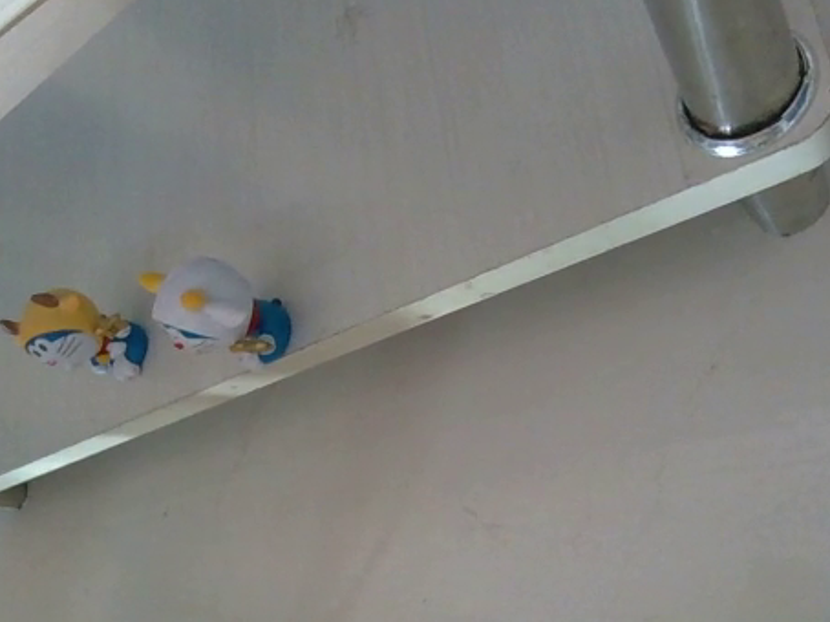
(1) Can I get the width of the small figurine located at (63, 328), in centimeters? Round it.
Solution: Around 3 centimeters
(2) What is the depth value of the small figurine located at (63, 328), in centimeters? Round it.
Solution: Around 25 centimeters
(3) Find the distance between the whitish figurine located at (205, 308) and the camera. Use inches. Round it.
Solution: Around 8 inches
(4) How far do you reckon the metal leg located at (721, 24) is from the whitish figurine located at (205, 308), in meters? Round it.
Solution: Around 0.15 meters
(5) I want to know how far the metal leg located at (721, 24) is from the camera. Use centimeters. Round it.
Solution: Around 13 centimeters
